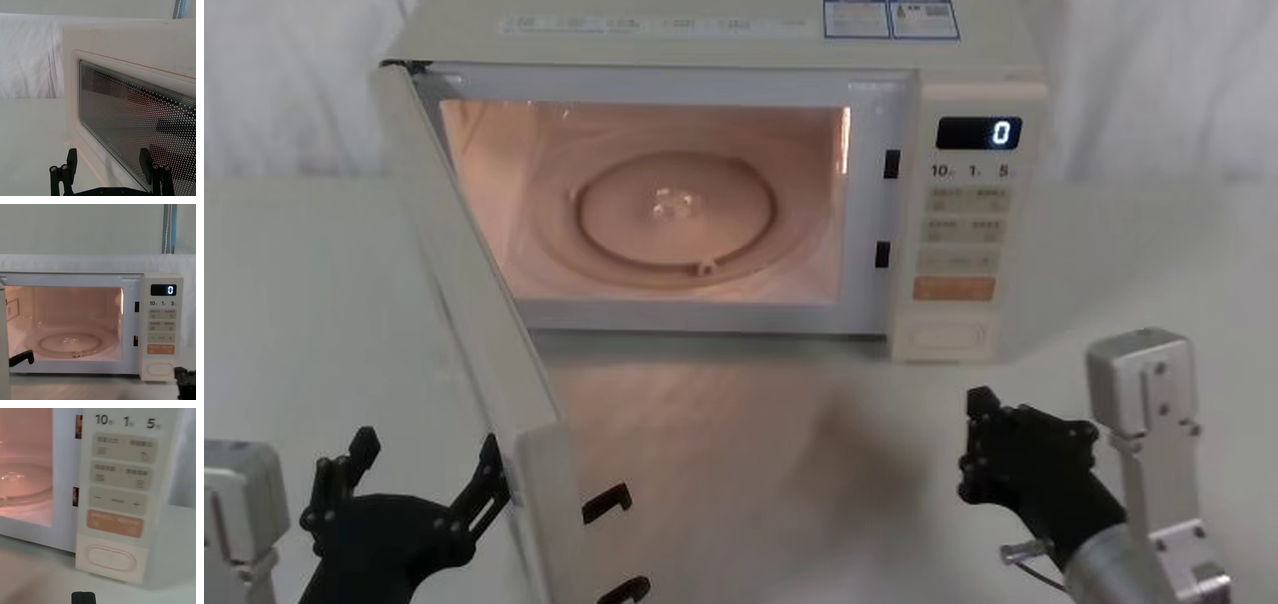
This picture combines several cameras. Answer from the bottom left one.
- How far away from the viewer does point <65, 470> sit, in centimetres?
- Estimated at 25.5 centimetres.
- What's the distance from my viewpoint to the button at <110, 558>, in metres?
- Looks like 0.287 metres.
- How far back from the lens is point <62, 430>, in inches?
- Maybe 9.4 inches.
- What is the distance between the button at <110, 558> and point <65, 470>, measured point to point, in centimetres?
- ~11.1 centimetres
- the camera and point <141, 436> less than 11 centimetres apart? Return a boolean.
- false
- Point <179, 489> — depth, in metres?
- Point <179, 489> sits about 0.592 metres away.
